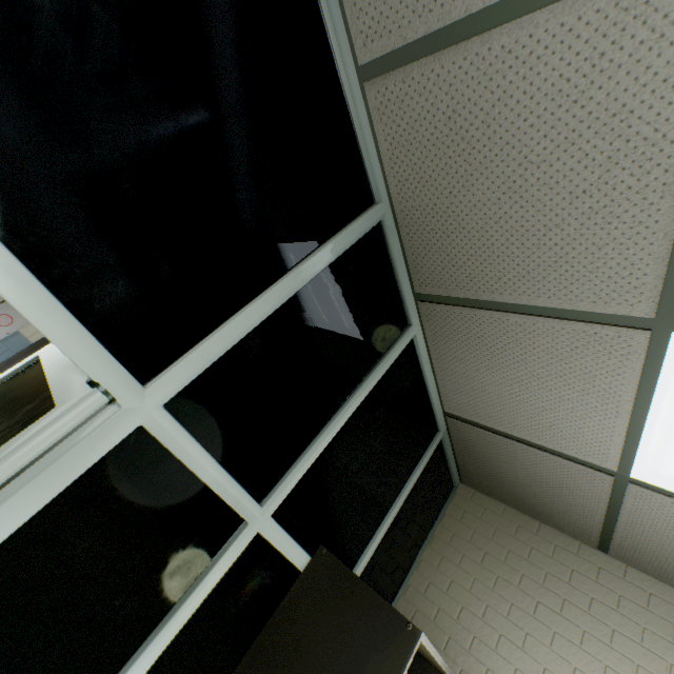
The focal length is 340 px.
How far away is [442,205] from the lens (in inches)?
54.4

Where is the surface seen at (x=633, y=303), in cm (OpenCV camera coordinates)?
(103, -12, 117)

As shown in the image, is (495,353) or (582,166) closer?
(582,166)

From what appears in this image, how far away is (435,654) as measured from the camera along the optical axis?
4.63 feet

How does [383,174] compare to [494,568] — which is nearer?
[383,174]

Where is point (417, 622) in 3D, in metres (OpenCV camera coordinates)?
(0.56, 1.99, 2.34)

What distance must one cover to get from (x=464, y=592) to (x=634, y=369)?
2.00m

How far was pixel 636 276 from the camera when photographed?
1.12 m

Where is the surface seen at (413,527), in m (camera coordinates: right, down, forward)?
(0.56, 1.40, 2.49)

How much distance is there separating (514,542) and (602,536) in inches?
22.3

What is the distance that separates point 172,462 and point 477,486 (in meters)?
2.54

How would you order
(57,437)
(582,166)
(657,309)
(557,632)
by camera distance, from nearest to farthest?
(57,437) → (582,166) → (657,309) → (557,632)

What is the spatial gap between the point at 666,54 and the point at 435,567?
2.98m

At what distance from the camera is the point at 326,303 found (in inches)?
56.1

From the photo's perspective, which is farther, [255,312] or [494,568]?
[494,568]

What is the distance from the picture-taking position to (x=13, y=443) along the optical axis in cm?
77

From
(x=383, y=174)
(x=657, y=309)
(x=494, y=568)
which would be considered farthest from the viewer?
(x=494, y=568)

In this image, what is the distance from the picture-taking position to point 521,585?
2307mm

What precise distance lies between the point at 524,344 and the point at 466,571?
75.0 inches

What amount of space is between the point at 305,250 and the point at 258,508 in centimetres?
102

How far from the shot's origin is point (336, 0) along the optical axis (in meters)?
1.15

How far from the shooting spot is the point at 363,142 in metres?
1.37

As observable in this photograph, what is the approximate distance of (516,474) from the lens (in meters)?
2.31
